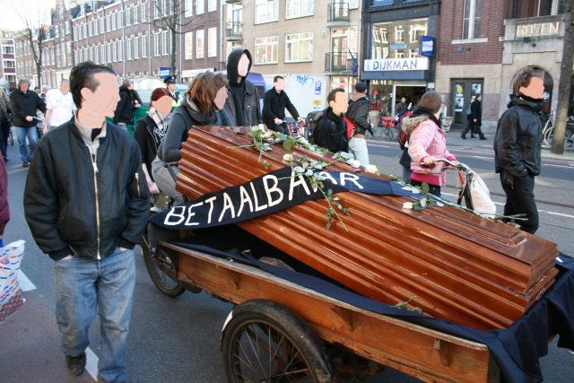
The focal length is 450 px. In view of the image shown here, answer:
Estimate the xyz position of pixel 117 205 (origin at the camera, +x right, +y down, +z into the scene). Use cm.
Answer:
(-98, 8, 263)

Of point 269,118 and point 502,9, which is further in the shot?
point 502,9

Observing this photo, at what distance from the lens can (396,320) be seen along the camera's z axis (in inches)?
75.7

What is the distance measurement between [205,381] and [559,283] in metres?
2.19

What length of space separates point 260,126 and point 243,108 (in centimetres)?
208

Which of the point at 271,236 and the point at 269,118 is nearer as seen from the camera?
the point at 271,236

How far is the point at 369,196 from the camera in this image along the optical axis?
2.59m

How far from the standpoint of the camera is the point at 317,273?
3.00 m

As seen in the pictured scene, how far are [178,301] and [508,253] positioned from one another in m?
3.00

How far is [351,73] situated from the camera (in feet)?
95.3

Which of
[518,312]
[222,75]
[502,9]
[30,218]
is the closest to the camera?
[518,312]

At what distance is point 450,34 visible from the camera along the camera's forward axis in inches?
952

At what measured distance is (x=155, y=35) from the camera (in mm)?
46531

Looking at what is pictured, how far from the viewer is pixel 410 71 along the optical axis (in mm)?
25484

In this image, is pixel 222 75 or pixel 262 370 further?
pixel 222 75

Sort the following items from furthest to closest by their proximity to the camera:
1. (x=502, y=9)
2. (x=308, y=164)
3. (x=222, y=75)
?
(x=502, y=9)
(x=222, y=75)
(x=308, y=164)

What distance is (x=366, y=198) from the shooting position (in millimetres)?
2561

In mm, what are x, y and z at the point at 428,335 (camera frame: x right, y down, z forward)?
(580, 589, 1857)

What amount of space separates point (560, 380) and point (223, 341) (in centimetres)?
223

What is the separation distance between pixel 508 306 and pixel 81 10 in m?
74.3

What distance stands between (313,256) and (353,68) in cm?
2750

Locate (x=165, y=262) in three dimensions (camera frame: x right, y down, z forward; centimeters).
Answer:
(-92, 53, 341)

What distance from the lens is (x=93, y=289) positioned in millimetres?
2723
